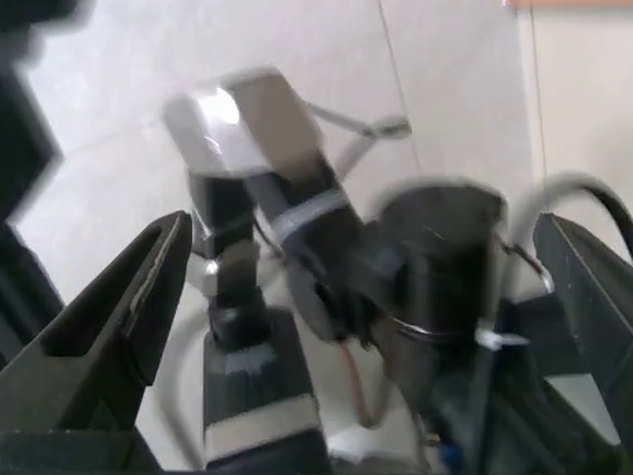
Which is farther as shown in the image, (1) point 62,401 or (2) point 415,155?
(2) point 415,155

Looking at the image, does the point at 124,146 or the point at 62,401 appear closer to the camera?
the point at 62,401

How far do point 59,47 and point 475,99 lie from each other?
0.615 meters

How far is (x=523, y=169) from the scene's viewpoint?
794mm

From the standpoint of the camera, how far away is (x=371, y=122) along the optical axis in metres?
0.723

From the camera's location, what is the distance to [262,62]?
2.182 ft

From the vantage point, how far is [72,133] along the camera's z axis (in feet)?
2.217

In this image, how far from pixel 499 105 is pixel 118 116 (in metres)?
0.593

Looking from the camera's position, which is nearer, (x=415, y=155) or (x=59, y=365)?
(x=59, y=365)

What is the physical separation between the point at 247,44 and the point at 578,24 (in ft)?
1.430

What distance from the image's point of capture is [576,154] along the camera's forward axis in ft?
2.173

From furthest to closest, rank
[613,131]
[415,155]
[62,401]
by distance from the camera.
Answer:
[415,155]
[613,131]
[62,401]

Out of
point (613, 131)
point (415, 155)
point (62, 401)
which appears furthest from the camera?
point (415, 155)

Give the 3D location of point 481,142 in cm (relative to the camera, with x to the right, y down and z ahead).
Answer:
(28.1, -16.3, 75.9)

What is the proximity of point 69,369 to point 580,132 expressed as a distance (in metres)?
0.717

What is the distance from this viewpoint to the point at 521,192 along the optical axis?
2.697 feet

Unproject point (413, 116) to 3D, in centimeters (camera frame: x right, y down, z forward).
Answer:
(15.8, -19.6, 72.4)

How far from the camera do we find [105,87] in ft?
2.140

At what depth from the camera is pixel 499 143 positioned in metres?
0.764

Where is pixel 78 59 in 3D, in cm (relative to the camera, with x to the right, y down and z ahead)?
(-32.7, -24.6, 63.4)

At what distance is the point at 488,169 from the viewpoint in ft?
2.579

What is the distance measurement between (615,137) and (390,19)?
346 millimetres

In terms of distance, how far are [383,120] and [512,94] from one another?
21.7 centimetres
